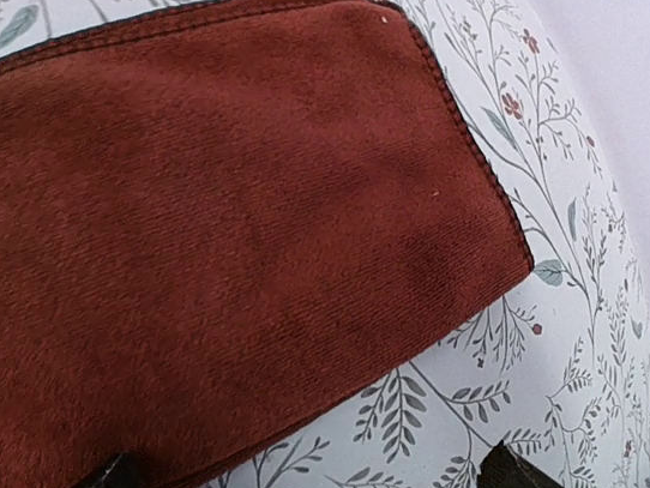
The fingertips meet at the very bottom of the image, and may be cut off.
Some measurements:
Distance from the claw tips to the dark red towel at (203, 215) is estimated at 3 inches.
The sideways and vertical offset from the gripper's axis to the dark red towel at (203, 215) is 1 inch left and 2 inches up.
